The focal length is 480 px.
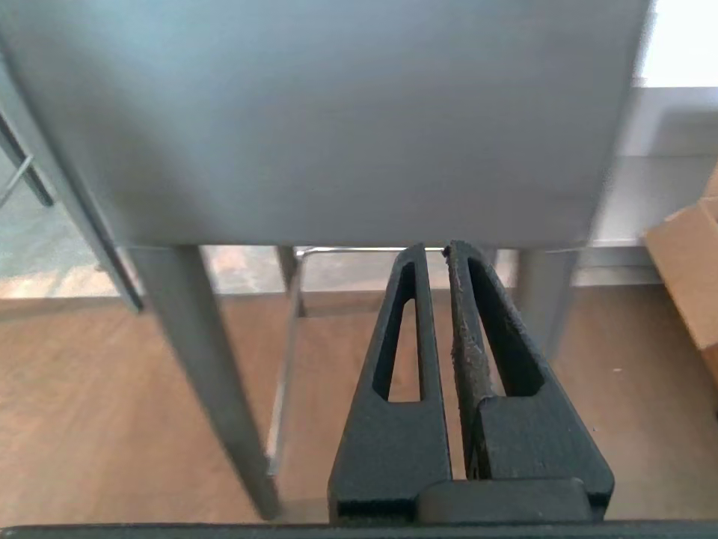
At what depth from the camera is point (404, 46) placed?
0.849 ft

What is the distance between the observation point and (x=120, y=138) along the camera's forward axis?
1.039 ft

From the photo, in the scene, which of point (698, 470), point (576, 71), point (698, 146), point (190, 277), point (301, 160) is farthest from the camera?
point (698, 146)

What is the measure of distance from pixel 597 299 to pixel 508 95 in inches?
32.67

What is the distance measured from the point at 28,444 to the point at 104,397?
0.13m

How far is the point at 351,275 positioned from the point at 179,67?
81.9cm

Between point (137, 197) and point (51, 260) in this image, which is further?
point (51, 260)

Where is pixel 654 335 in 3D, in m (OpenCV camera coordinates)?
(0.583, 0.131, 0.893)

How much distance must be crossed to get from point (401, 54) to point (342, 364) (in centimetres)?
72.2

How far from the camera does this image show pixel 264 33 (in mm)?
263

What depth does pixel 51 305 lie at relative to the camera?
108.9cm

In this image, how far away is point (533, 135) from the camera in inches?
11.26

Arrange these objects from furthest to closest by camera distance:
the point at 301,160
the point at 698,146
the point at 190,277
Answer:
the point at 698,146 → the point at 190,277 → the point at 301,160

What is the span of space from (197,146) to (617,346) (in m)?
0.86

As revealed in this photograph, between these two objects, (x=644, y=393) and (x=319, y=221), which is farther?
(x=644, y=393)

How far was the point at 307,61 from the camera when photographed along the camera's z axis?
0.27 m

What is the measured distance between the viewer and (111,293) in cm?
110.3

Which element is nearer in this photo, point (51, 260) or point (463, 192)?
point (463, 192)

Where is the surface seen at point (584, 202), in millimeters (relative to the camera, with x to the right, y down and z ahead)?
(154, -46, 314)

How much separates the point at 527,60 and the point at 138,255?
12.33 inches

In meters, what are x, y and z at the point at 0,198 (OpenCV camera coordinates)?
(-0.803, -0.161, 1.153)

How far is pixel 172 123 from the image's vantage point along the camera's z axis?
305mm

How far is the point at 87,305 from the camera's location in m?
1.08
